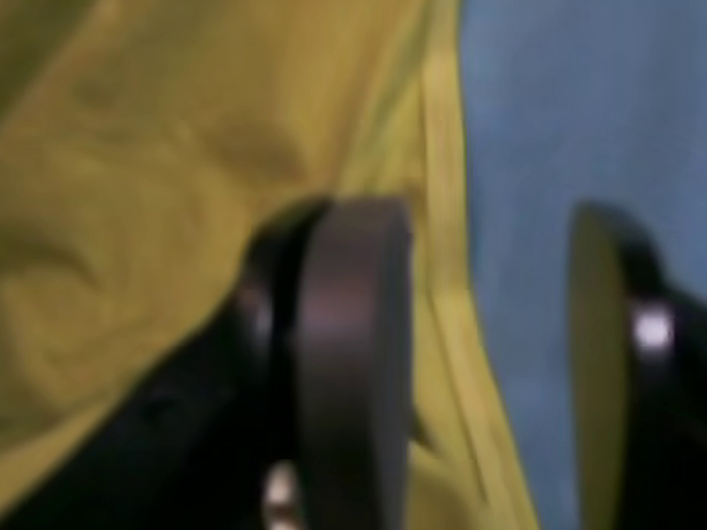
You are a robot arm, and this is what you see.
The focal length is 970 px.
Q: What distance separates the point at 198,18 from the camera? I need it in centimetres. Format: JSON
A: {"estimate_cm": 24.7}
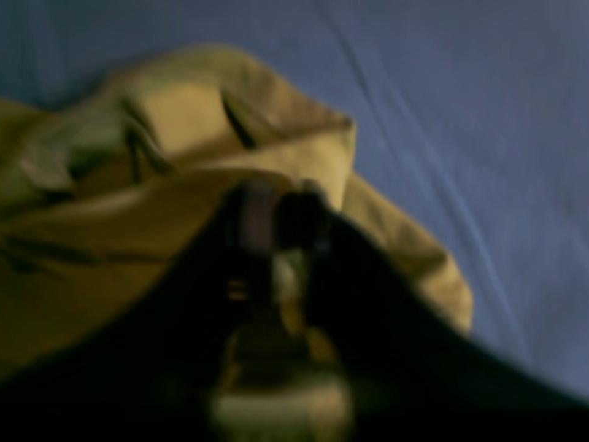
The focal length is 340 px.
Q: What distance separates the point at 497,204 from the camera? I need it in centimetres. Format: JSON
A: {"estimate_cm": 14.2}
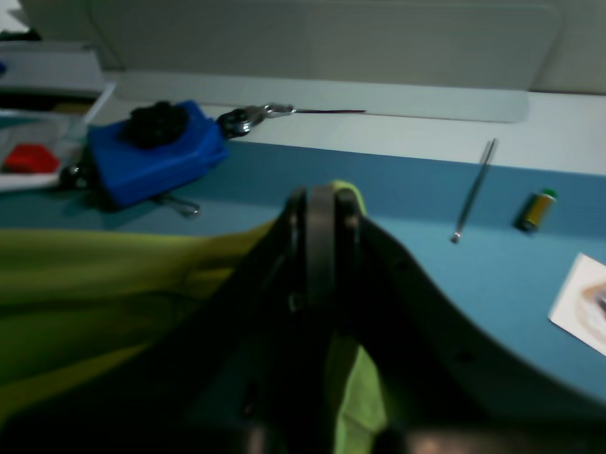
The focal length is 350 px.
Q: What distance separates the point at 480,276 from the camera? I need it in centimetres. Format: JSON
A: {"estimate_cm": 29.6}
